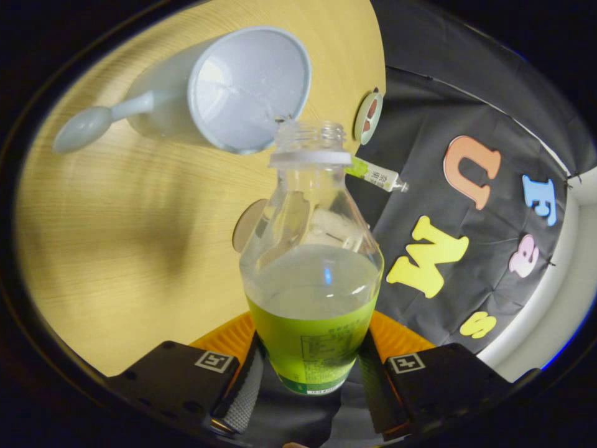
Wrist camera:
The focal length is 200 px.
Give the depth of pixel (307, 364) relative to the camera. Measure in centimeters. around 8.2 cm
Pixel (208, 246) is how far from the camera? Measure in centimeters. around 31.9 cm
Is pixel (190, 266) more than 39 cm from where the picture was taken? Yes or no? no
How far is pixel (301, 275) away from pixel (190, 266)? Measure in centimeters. around 29.4 cm
